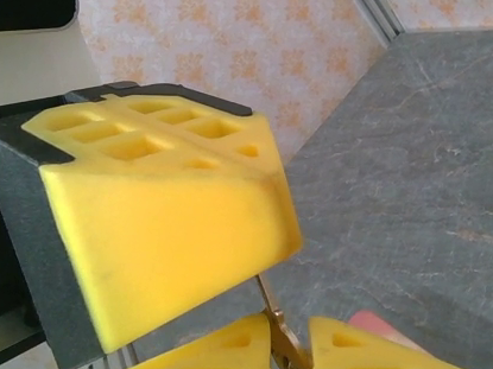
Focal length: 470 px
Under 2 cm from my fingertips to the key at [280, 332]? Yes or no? yes
